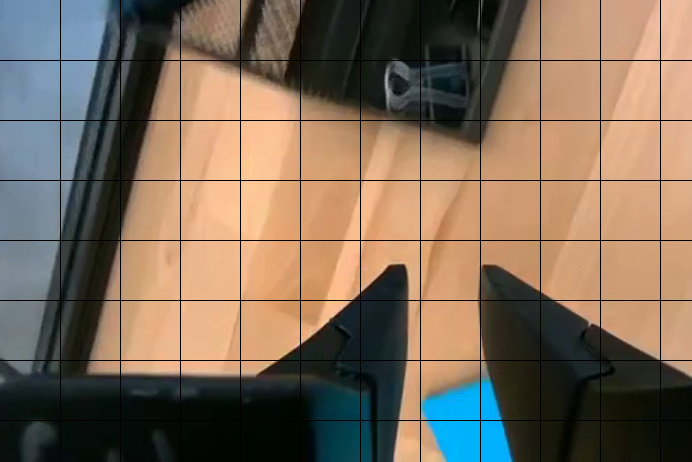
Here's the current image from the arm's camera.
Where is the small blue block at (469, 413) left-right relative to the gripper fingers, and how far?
right by 0.022 m

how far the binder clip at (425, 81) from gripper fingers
0.118 m

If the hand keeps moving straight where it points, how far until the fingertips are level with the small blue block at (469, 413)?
0.059 m

